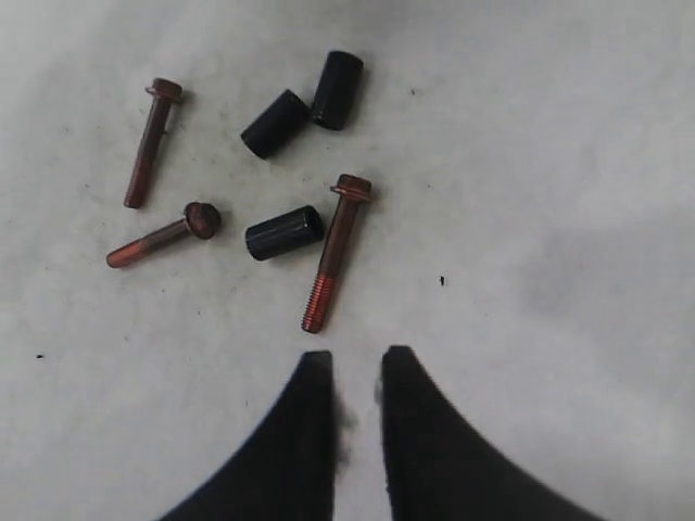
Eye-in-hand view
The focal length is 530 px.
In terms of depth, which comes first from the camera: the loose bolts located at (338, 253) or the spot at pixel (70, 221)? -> the loose bolts located at (338, 253)
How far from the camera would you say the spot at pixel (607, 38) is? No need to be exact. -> 8 in
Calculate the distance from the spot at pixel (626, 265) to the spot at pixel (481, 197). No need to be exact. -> 2 in
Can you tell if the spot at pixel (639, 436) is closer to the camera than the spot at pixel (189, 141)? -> yep
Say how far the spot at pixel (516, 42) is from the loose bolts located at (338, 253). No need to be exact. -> 5 in
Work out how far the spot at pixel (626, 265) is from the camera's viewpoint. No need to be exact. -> 8 in
